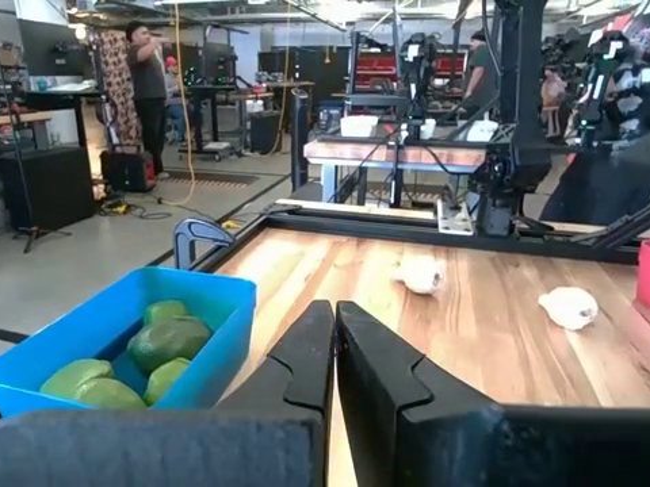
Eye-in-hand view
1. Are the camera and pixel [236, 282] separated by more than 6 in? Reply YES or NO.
YES
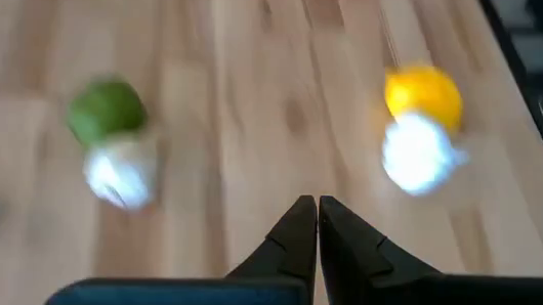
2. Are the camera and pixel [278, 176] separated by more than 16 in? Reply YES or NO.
NO
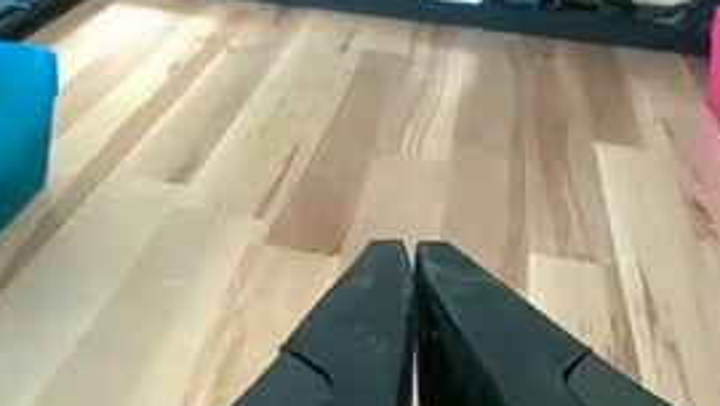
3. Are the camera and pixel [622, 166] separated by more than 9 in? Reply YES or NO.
YES
